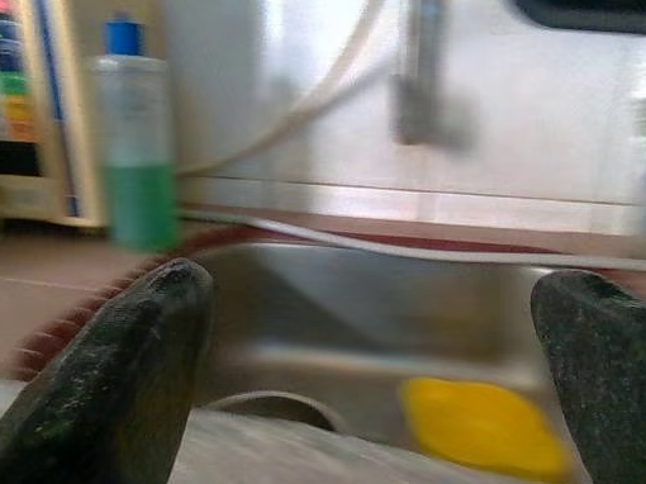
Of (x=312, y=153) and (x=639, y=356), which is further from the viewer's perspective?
(x=312, y=153)

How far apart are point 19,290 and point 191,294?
1.249ft

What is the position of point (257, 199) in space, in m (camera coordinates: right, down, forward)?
(-0.082, -0.053, 0.644)

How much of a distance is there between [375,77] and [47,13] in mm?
325

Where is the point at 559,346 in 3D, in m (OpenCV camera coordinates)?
(0.043, 0.019, 0.091)

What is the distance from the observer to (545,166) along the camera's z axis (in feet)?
1.888

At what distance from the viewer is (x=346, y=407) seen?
0.512 metres

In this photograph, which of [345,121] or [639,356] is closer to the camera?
[639,356]

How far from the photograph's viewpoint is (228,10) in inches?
23.21

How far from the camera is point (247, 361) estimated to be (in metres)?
0.565

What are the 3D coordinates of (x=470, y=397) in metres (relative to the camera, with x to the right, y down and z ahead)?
(0.135, 0.143, 0.464)

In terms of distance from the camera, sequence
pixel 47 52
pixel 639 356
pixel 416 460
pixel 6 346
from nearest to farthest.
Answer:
pixel 639 356 → pixel 416 460 → pixel 6 346 → pixel 47 52

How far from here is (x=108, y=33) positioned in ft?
1.447

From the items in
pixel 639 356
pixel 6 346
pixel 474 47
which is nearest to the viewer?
pixel 639 356

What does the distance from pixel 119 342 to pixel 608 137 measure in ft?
1.998

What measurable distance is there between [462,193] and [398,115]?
13.7cm

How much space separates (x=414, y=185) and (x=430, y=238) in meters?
0.081

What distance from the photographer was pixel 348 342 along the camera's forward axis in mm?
570

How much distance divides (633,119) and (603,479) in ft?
1.900

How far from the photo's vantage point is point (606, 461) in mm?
76

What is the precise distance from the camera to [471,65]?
0.558 meters

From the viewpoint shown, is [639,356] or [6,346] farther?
[6,346]

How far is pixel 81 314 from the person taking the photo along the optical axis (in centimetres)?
36.6
